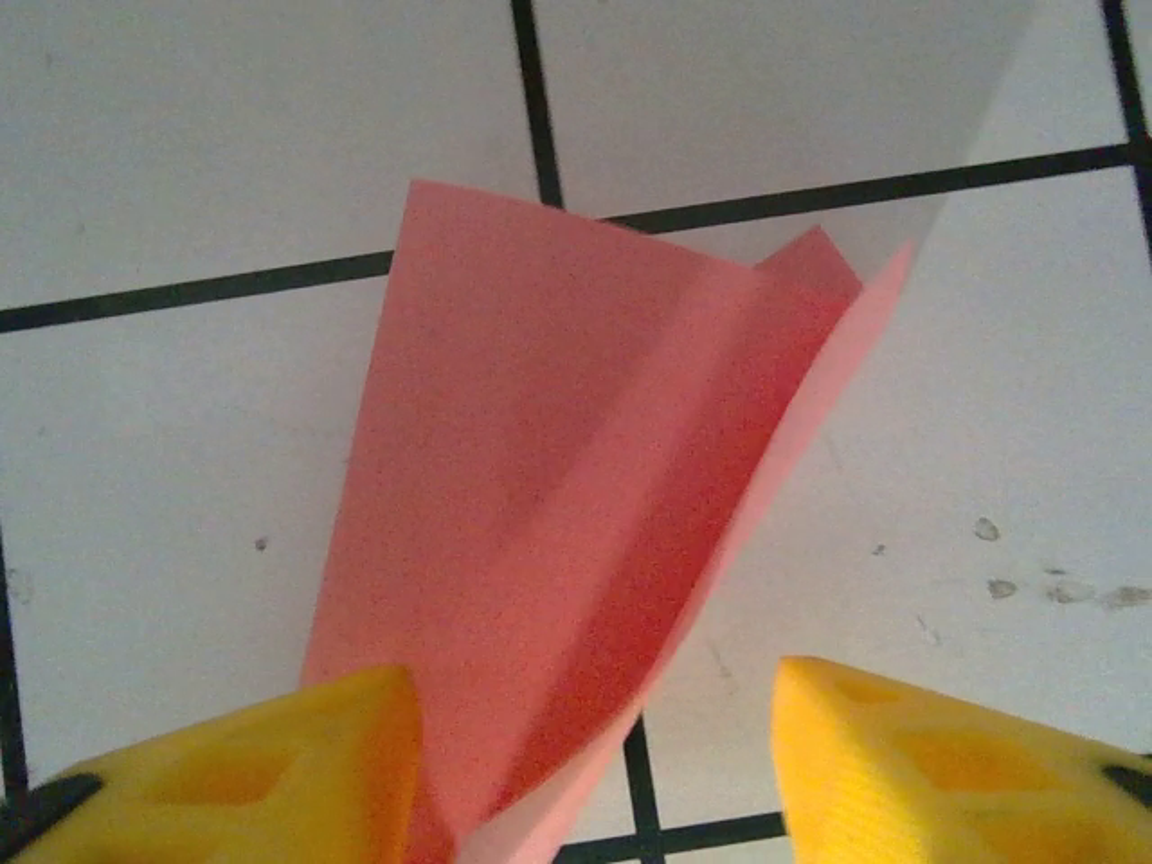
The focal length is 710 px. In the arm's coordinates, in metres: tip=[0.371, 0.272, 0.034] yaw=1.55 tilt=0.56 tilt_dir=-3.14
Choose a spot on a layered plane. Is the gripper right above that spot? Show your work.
Layered plane: pixel (576, 485)
Where the gripper would land: (592, 669)
Gap right in the picture ≈ -0.002 m
Gap up in the picture ≈ 0.029 m
Picture right, in the arm's axes = (cos(yaw), sin(yaw)) = (cos(1.55), sin(1.55)) = (0.021, 1.000)
Picture up, in the arm's axes = (-sin(yaw), cos(yaw)) = (-1.000, 0.021)
Move = gap right × picture right + gap up × picture up = -0.002 × (0.021, 1.000) + 0.029 × (-1.000, 0.021) = (-0.029, -0.001) m
Target = tip + move = (0.371, 0.272) + (-0.029, -0.001) = (0.342, 0.271) m
Length of the move = √((-0.029)² + (-0.001)²) = 0.029 m
Lined up (within 0.02 m)? 0.029 ≥ 0.02, so no
